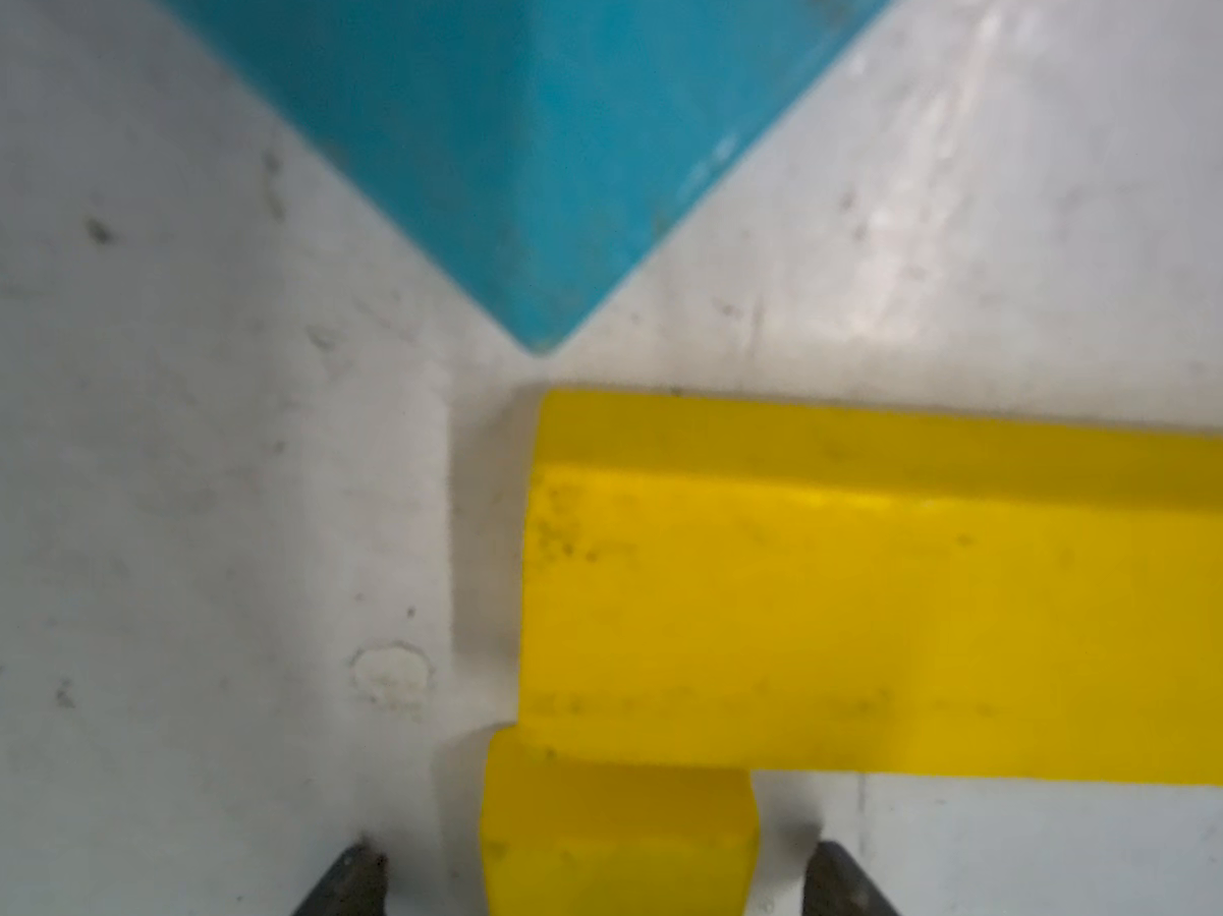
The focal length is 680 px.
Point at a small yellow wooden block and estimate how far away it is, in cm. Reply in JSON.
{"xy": [820, 586], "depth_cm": 5.1}
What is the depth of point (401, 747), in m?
0.082
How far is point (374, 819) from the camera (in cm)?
8.9
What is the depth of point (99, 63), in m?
0.045
